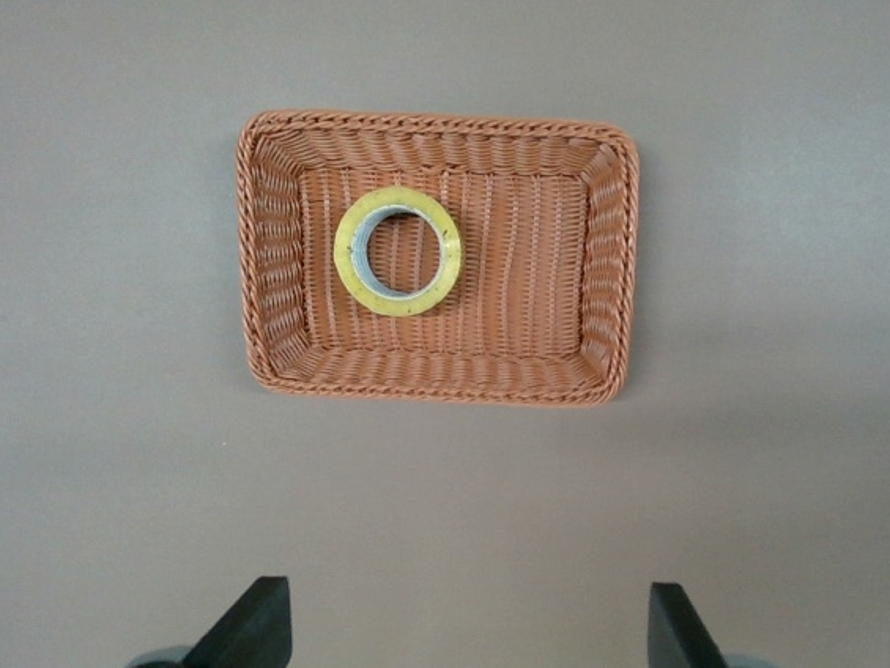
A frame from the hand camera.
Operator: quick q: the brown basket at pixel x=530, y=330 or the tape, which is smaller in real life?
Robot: the tape
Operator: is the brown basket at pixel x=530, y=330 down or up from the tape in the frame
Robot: down
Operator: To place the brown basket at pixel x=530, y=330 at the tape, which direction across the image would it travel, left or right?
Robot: left
